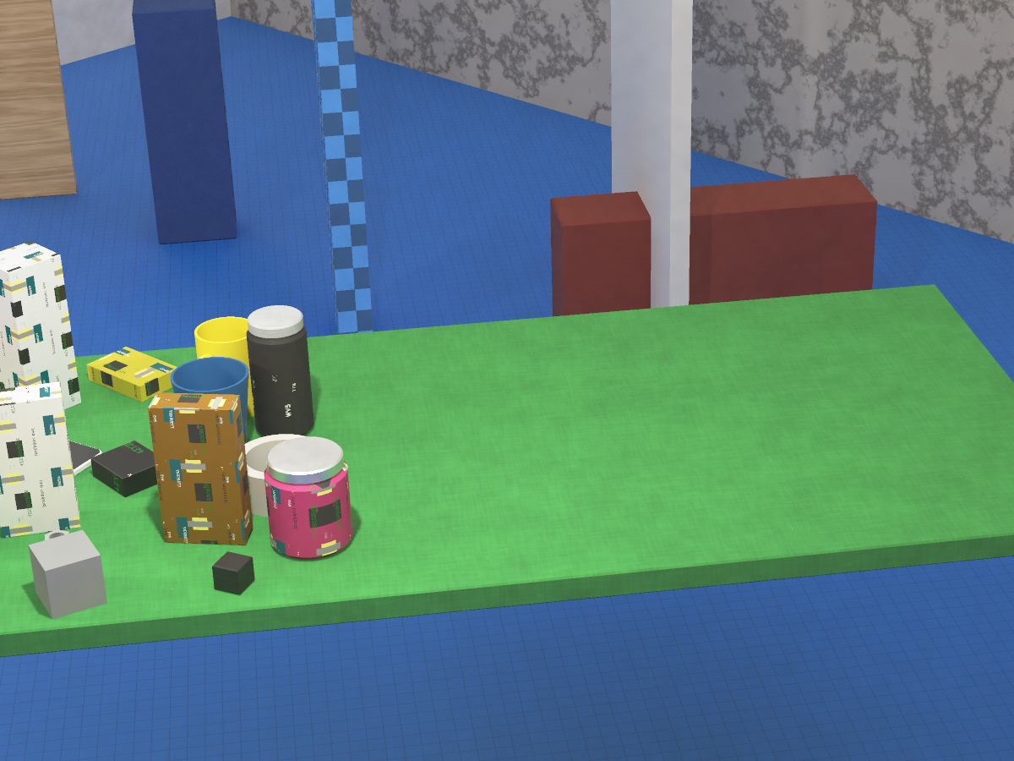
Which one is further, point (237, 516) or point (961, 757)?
point (961, 757)

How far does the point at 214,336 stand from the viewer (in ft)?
7.926

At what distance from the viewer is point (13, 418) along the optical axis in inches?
83.00

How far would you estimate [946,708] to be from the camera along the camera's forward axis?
9.421 feet

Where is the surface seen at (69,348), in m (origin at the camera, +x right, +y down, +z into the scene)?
(-0.529, -0.038, 2.411)

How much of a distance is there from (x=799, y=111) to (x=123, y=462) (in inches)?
107.78

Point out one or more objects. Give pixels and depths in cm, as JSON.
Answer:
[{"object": "box", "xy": [35, 462], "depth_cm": 213.6}]

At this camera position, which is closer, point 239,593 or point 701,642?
point 239,593

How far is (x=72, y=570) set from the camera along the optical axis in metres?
2.011

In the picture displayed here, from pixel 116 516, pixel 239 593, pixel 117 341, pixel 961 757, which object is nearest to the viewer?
pixel 239 593

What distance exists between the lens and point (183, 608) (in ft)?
6.672

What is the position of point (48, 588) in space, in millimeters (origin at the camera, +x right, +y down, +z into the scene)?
(-461, 210, 2006)

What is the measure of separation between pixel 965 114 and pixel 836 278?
733mm

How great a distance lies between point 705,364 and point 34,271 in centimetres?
82.5

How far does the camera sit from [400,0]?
5512mm

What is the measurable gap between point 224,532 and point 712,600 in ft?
3.935

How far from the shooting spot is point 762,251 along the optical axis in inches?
148.73

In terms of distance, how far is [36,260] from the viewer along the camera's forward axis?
2346 millimetres
